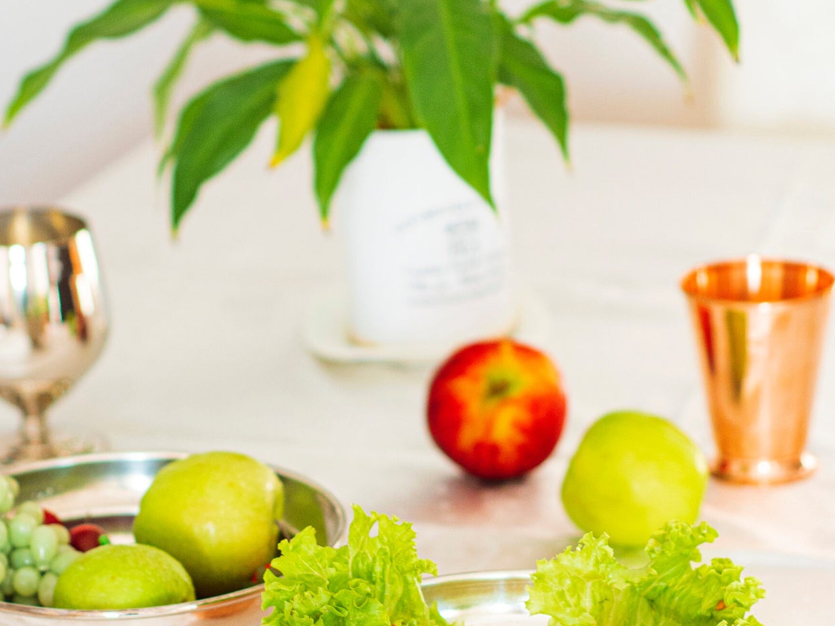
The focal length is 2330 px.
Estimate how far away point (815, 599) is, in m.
1.134
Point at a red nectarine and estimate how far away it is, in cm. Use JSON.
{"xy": [497, 408], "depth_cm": 124.4}
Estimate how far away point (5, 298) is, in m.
1.283
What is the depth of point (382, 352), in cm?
141.8
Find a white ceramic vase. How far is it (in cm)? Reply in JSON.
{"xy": [422, 247], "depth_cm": 138.9}
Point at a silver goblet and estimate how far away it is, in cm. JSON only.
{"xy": [26, 314], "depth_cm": 128.6}
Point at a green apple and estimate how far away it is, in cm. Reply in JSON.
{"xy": [634, 478], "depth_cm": 115.4}
